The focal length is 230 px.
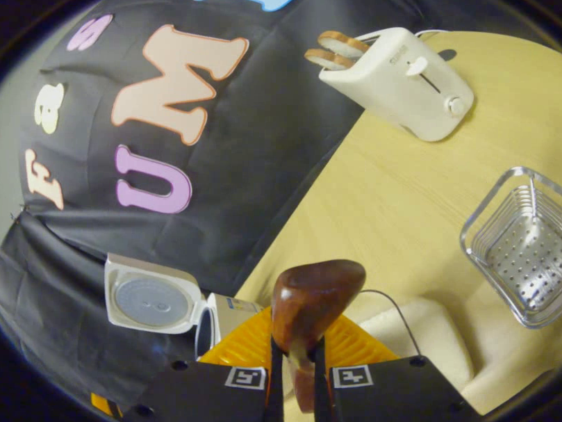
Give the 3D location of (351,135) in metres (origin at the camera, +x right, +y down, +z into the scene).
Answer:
(0.165, -0.205, 0.488)

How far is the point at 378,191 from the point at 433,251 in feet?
0.529

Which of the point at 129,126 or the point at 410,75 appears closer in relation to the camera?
the point at 410,75

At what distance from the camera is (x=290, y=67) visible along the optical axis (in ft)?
1.509

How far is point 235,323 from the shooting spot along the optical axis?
0.346m

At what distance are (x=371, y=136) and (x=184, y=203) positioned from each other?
0.609m

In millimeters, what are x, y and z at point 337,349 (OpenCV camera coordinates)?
(25, 74, 84)

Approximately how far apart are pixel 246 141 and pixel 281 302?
0.586 meters

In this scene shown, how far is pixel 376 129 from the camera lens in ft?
1.326

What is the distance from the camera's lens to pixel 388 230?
0.295 meters

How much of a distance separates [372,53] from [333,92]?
358mm

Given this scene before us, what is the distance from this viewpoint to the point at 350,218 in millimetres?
387

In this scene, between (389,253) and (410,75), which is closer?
(410,75)

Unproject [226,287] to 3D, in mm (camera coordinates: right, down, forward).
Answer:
(-245, 381, 919)

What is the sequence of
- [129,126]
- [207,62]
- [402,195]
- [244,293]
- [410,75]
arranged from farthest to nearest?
[244,293], [129,126], [207,62], [402,195], [410,75]

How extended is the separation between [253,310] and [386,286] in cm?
27.1

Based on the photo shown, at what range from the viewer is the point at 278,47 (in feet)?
1.383

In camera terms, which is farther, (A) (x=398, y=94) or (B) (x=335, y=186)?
(B) (x=335, y=186)

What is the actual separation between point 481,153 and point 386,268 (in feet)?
0.715

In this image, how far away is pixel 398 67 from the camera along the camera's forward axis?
0.170 metres

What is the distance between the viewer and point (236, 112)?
54.0 cm

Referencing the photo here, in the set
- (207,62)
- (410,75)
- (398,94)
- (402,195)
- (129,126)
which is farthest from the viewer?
(129,126)

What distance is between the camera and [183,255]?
0.825 metres
